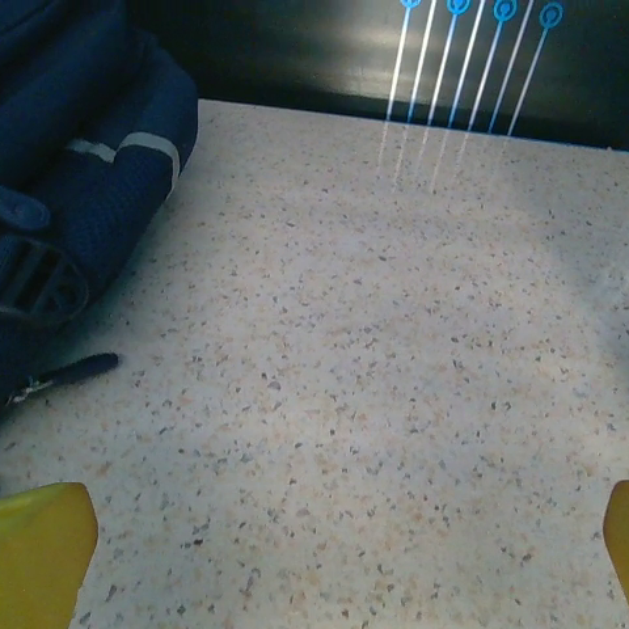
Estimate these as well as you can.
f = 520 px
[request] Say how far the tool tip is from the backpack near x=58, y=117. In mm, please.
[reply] 215 mm.
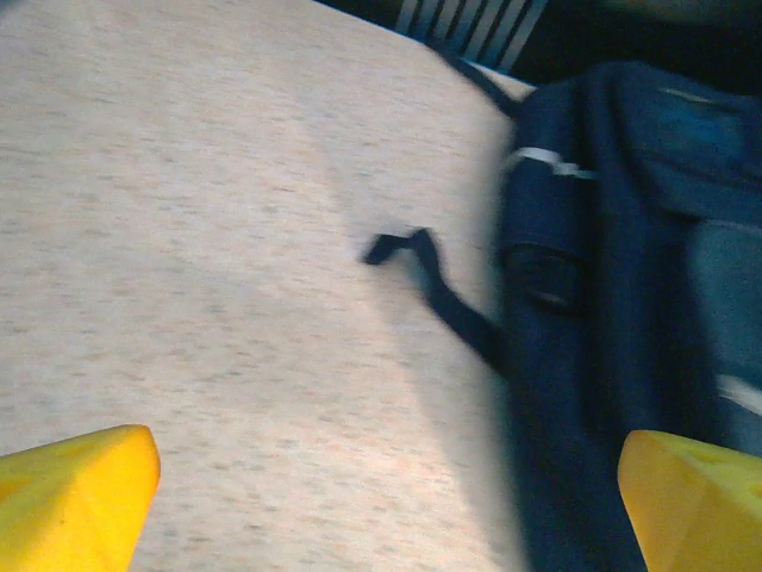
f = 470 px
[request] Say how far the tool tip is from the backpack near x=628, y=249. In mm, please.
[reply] 217 mm.
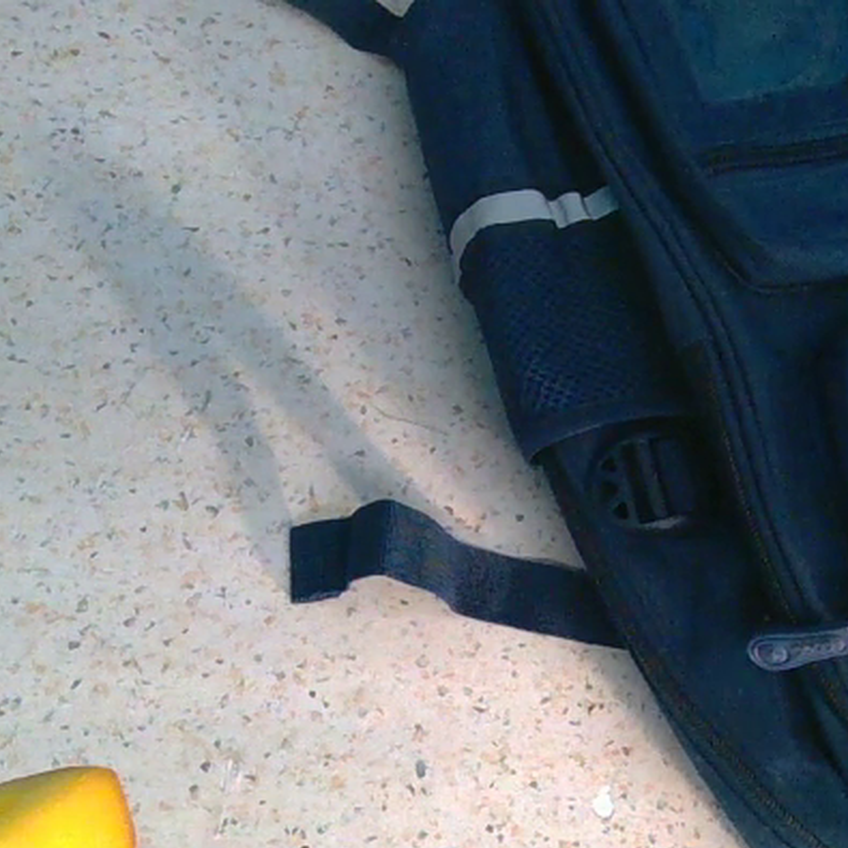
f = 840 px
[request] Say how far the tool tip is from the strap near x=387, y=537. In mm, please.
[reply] 164 mm.
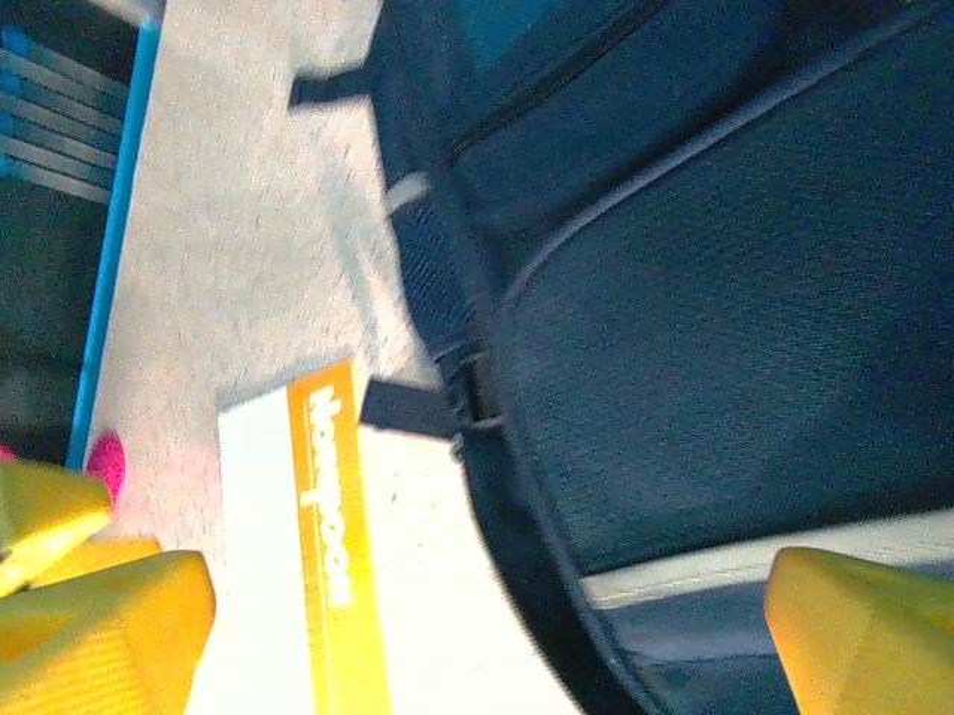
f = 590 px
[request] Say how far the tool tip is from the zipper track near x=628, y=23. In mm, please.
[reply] 168 mm.
